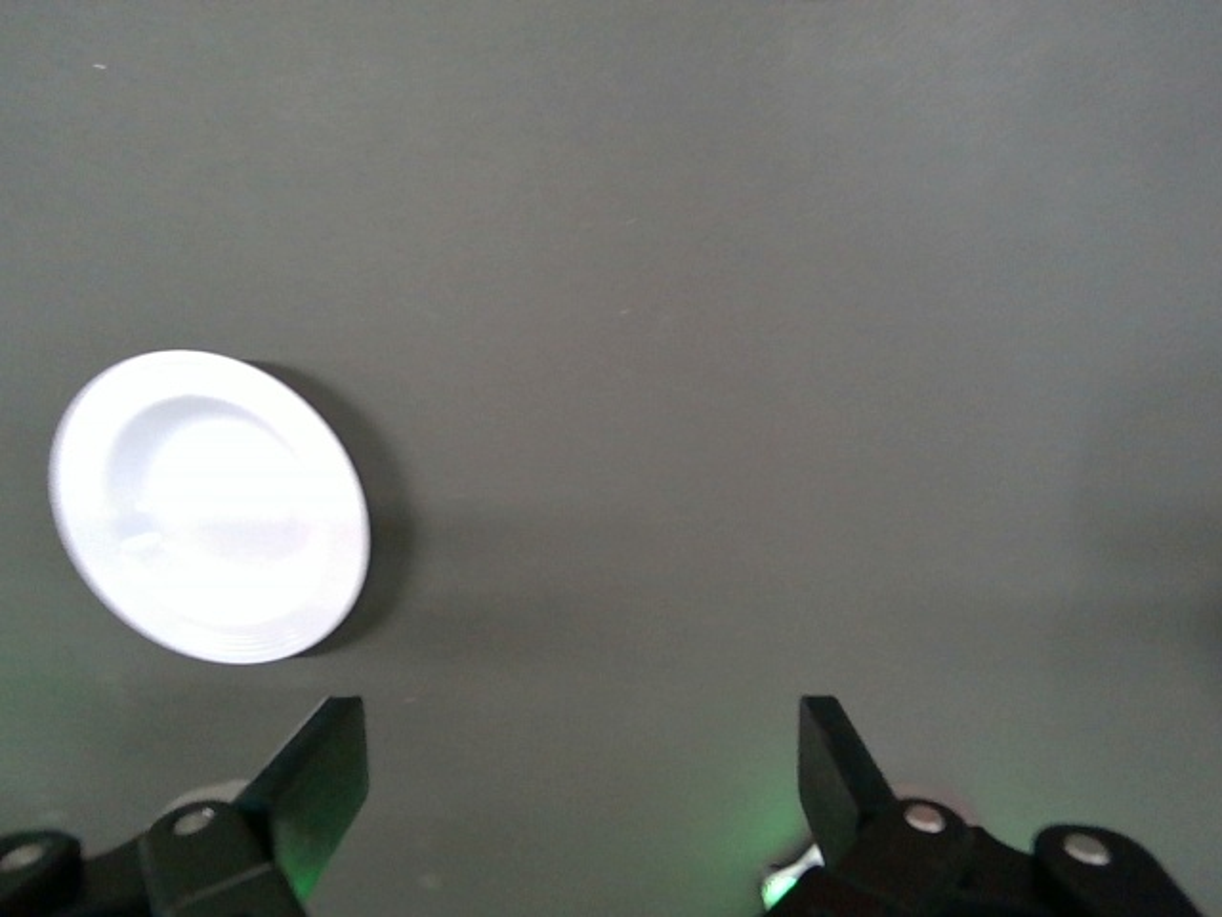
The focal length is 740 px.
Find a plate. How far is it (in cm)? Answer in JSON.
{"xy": [210, 511], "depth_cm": 51.5}
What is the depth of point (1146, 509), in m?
0.452
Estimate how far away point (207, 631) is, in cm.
51.9
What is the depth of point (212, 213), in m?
0.468
